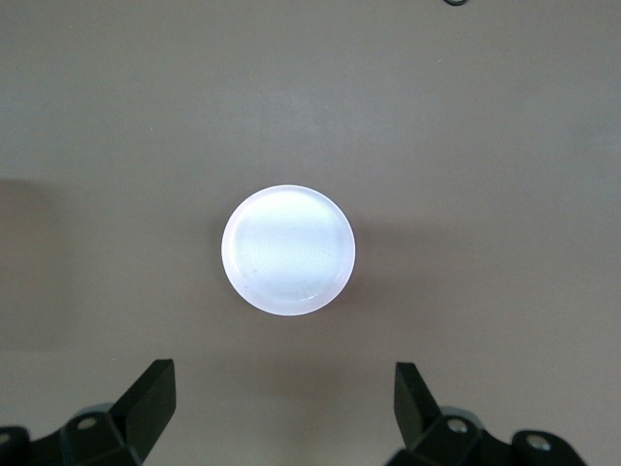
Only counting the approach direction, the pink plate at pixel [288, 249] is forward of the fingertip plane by 37.3 centimetres.
